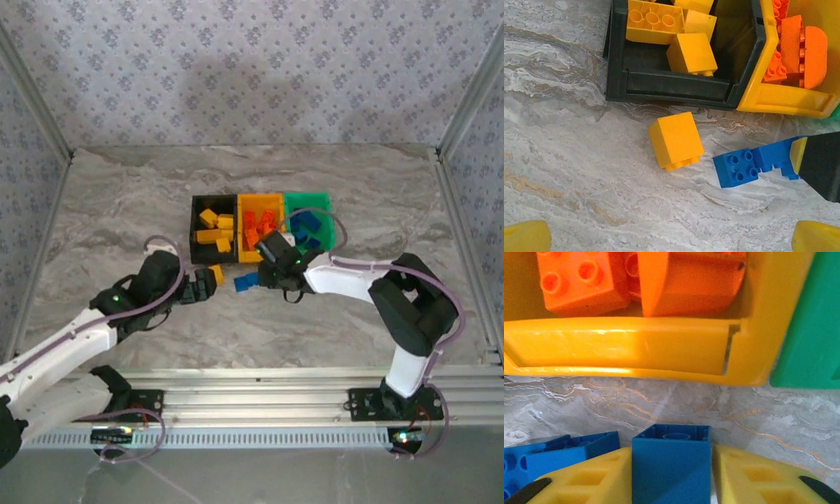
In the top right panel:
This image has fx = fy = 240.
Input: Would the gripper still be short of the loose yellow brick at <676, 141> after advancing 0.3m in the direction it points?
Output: Nope
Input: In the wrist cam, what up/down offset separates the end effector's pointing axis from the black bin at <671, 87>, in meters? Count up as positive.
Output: 0.027
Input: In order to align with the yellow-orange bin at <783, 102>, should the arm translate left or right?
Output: right
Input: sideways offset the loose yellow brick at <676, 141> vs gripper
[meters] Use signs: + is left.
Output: -0.004
